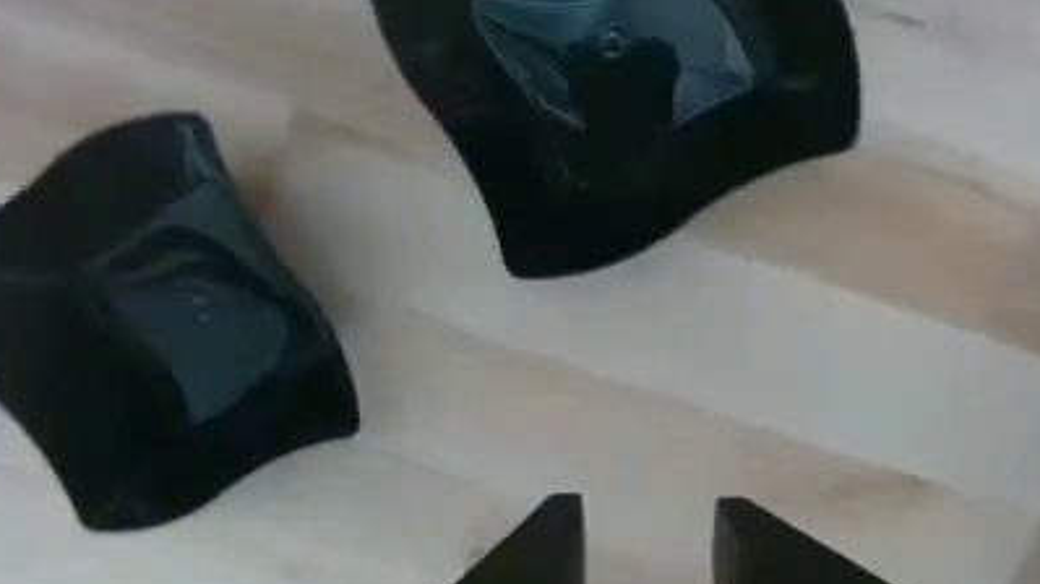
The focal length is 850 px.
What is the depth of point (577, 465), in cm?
25.1
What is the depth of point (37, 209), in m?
0.21
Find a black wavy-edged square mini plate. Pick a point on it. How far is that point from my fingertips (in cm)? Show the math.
Where the fingertips would meet: at (655, 529), depth ≈ 10.9 cm
Black wavy-edged square mini plate: at (131, 324), depth ≈ 22.2 cm
Forward = object depth - fingertip depth = 22.2 - 10.9 = 11.3 cm
Right of the fingertips ≈ -12.7 cm
Down from the fingertips ≈ -3.5 cm
Straight-line distance = √(forward² + right² + down²) = √(11.3² + (-12.7)² + (-3.5)²) = 17.4 cm
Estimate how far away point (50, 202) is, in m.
0.21
